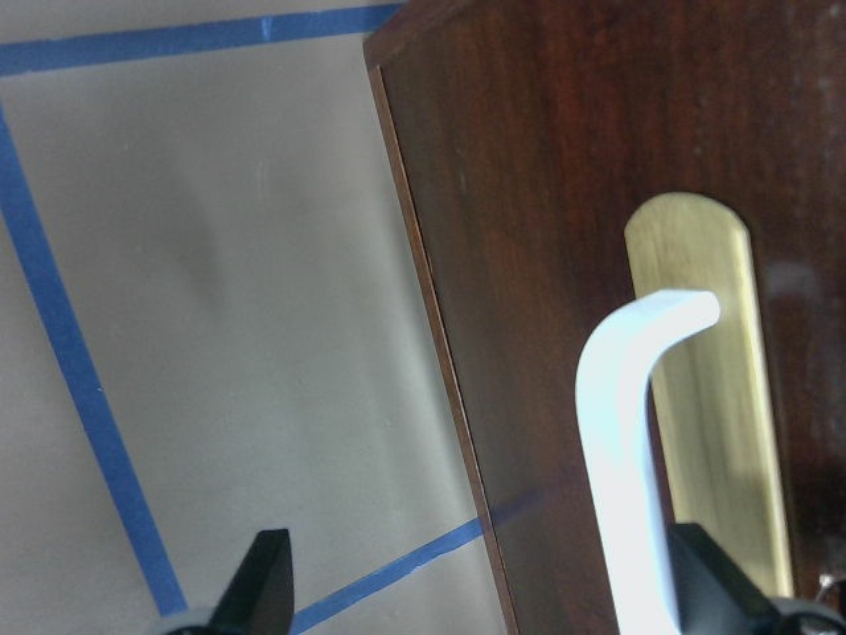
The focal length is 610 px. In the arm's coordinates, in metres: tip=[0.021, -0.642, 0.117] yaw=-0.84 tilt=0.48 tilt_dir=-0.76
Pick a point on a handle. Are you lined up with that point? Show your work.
Handle: at (627, 451)
Going straight down, the gripper lands at: (331, 436)
Error right in the picture ≈ 0.015 m
Error up in the picture ≈ 0.031 m (measured in the arm's xy plane; from this camera angle, the point appears below the landing spot)
Picture right, in the arm's axes = (cos(yaw), sin(yaw)) = (cos(-0.84), sin(-0.84)) = (0.667, -0.745)
Picture up, in the arm's axes = (-sin(yaw), cos(yaw)) = (0.745, 0.667)
Move = error right × picture right + error up × picture up = 0.015 × (0.667, -0.745) + 0.031 × (0.745, 0.667) = (0.033, 0.010) m
New position = tip + move = (0.021, -0.642) + (0.033, 0.010) = (0.054, -0.632) m
Length of the move = √(0.033² + 0.010²) = 0.034 m
Lined up (within 0.02 m)? 0.034 ≥ 0.02, so no
